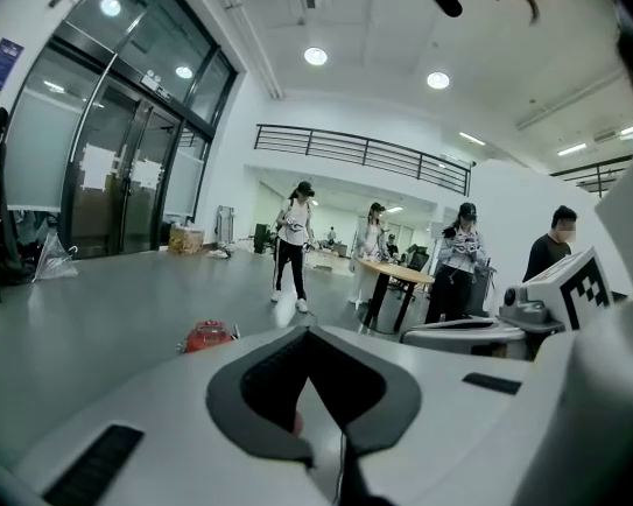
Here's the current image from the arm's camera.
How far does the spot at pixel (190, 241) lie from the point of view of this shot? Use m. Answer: 2.905
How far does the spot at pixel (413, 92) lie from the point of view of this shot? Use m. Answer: 3.251
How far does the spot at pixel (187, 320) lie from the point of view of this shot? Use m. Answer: 1.304
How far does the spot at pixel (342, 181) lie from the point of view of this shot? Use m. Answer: 4.278
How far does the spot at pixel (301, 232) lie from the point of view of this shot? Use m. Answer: 2.162
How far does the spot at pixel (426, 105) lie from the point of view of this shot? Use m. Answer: 3.476
